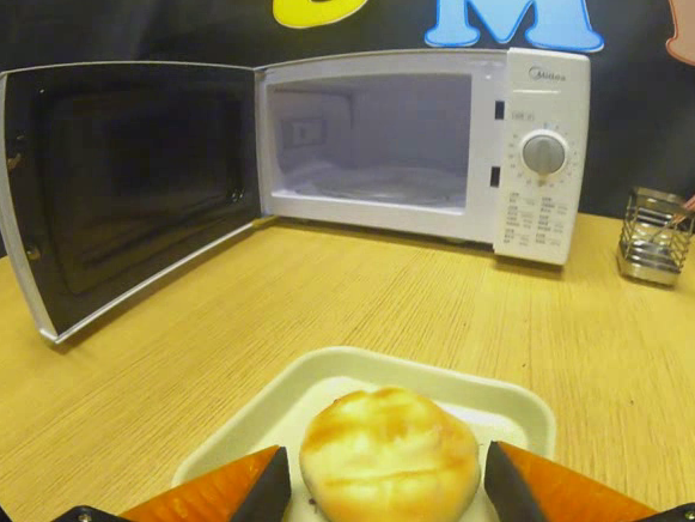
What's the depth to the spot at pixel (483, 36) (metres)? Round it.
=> 0.56
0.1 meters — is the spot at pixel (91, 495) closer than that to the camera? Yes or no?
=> No.
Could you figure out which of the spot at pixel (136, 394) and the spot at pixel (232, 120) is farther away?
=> spot at pixel (232, 120)
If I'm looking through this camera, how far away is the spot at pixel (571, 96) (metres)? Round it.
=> 0.27
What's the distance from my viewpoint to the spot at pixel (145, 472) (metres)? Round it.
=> 0.16
